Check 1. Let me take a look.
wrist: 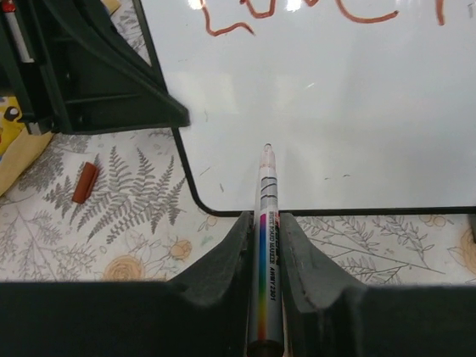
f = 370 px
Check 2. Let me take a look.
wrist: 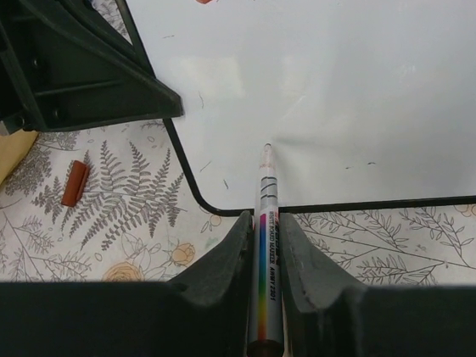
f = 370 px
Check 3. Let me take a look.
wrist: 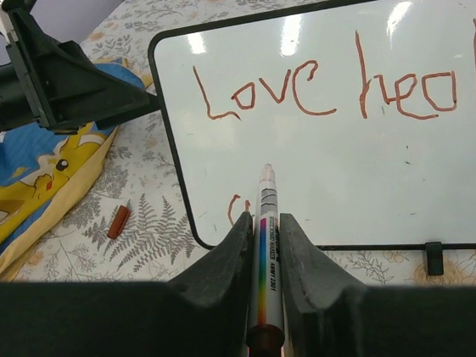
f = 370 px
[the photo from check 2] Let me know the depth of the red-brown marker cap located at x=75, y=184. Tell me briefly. Approximately 337 mm.
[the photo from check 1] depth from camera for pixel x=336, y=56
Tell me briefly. 207 mm.
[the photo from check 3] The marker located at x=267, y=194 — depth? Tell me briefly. Depth: 172 mm.
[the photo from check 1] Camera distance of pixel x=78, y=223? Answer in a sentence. The depth is 363 mm.
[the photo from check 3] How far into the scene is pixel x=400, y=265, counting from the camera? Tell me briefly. 331 mm, roughly.
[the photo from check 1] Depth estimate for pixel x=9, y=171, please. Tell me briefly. Close to 396 mm.
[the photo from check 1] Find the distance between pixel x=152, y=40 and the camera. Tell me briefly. Estimated at 236 mm.
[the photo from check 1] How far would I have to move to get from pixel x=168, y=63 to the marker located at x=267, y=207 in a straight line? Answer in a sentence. My estimate is 133 mm.
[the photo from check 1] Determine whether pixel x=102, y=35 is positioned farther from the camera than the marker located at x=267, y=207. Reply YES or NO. YES
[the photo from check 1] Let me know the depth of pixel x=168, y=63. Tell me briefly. Somewhere near 240 mm.
